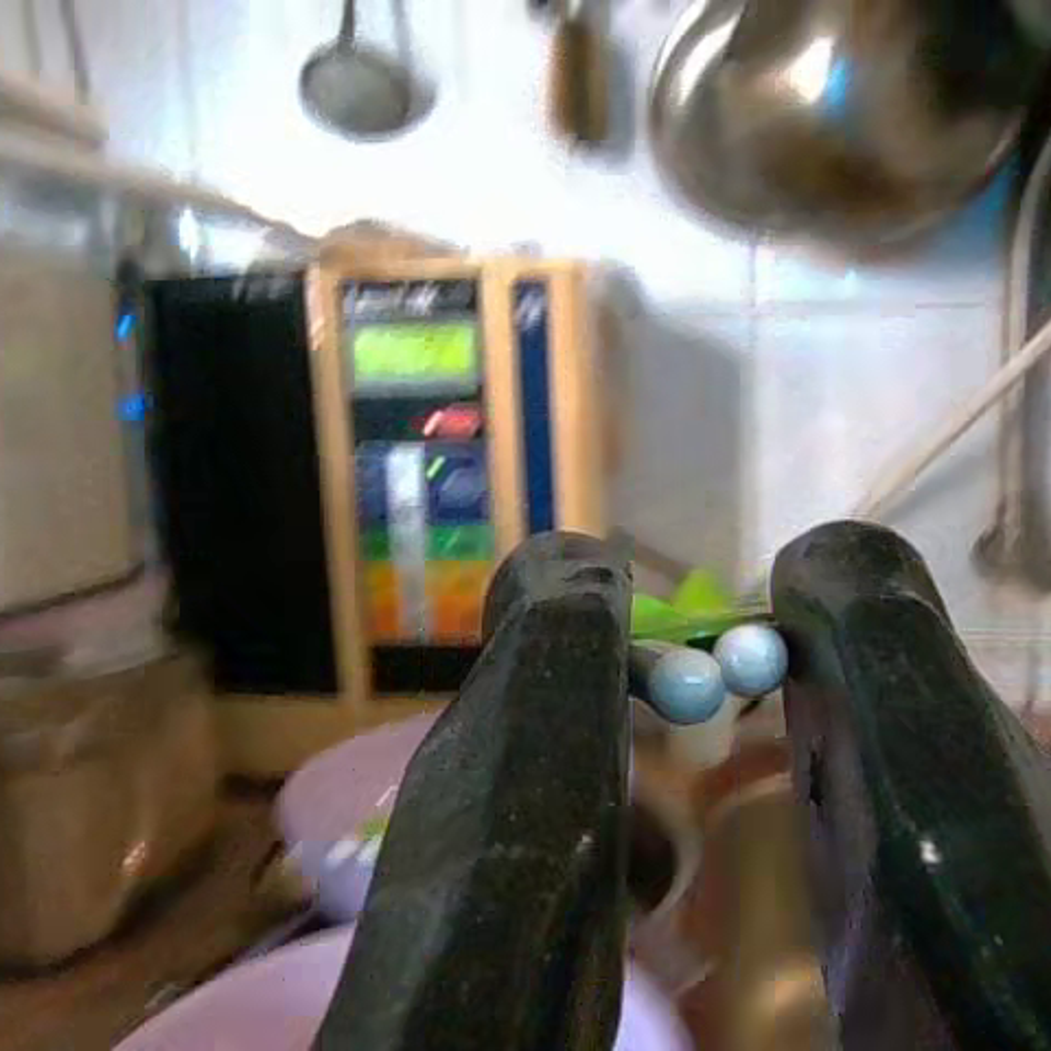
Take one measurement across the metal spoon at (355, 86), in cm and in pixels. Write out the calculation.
True size ≈ 7.0 cm
Endpoints: (325, 46), (392, 135)
Size in pixels = √((392 − 325)² + (135 − 46)²) = 111 px
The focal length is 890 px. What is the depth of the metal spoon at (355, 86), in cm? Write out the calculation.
Depth = focal length × true size / size in pixels = 890 × 7.0 / 111 = 56.1 cm
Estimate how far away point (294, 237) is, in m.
0.428
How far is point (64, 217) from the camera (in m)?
0.358
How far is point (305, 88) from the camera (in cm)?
58.4
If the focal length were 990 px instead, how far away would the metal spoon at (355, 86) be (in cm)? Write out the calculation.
Depth = focal length × true size / size in pixels = 990 × 7.0 / 111 = 62.4 cm
